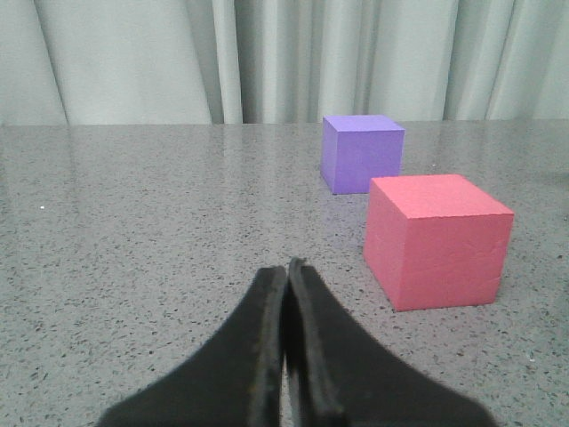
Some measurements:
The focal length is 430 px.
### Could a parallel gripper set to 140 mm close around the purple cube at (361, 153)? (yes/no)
yes

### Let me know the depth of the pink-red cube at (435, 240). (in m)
The pink-red cube at (435, 240) sits 0.231 m from the camera.

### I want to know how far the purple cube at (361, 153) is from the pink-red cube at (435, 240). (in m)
Straight-line distance, the purple cube at (361, 153) to the pink-red cube at (435, 240): 0.166 m.

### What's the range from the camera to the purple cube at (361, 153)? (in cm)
The camera sees the purple cube at (361, 153) at a depth of 38.6 cm.

